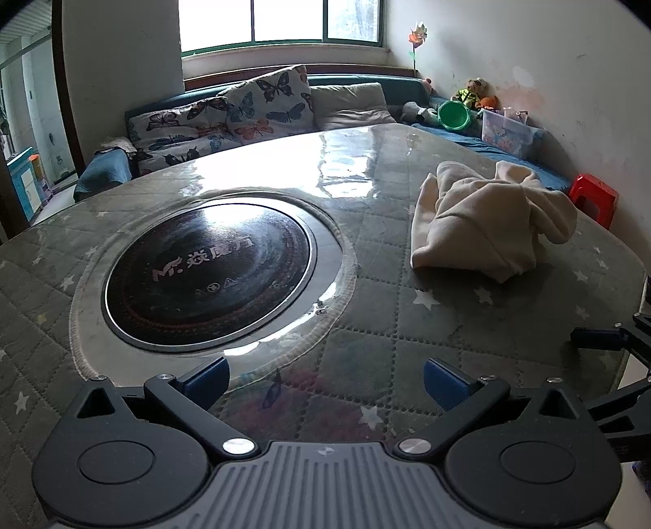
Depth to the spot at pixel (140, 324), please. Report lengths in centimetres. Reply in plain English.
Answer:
The distance from the camera to the spot at pixel (140, 324) is 23 cm.
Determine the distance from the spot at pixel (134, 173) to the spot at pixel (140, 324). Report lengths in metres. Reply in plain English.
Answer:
The segment joining the spot at pixel (134, 173) and the spot at pixel (140, 324) has a length of 1.51 m.
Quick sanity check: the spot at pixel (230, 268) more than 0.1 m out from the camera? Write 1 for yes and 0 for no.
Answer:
1
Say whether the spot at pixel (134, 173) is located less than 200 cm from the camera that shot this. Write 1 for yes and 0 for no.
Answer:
1
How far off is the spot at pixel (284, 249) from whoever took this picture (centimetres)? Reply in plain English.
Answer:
The distance between the lens and the spot at pixel (284, 249) is 31 cm.
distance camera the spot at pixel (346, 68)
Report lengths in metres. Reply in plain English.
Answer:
The estimated depth of the spot at pixel (346, 68) from the camera is 2.04 m.
